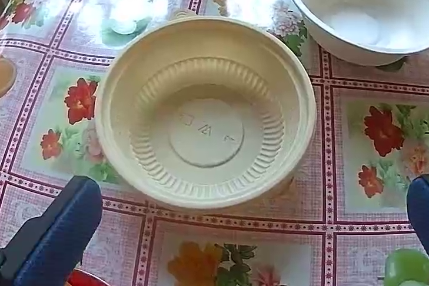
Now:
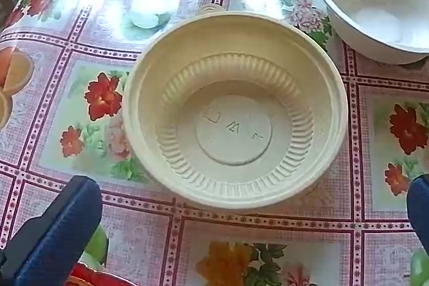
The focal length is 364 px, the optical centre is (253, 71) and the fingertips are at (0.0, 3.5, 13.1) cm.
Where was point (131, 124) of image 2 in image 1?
[104, 127]
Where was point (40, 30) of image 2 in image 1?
[23, 37]
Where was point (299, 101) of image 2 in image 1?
[271, 104]
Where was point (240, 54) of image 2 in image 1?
[213, 58]
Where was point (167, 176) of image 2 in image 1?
[138, 178]
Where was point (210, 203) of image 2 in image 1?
[181, 204]
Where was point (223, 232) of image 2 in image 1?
[194, 232]
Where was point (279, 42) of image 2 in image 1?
[250, 46]
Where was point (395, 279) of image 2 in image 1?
[368, 281]
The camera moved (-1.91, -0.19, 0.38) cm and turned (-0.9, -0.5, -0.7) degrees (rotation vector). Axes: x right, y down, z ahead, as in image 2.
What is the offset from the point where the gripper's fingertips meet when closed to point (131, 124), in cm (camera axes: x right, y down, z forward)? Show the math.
Match in image 1: (104, 127)
Lens distortion: too large to triangulate
Depth: about 21.2 cm
Right of the camera: about -7.4 cm
Down from the camera: about 3.2 cm
From the fingertips = (right, down, depth) - fingertips = (-7.4, 3.2, 21.2) - (0.0, 3.5, 13.1) = (-7.4, -0.3, 8.1) cm
Between the fingers? no
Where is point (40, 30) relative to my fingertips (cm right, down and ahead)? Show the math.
Match in image 1: (23, 37)
Lens distortion: too large to triangulate
Depth: about 29.5 cm
Right of the camera: about -19.8 cm
Down from the camera: about -3.9 cm
From the fingertips = (right, down, depth) - fingertips = (-19.8, -3.9, 29.5) - (0.0, 3.5, 13.1) = (-19.8, -7.4, 16.4) cm
Between the fingers? no
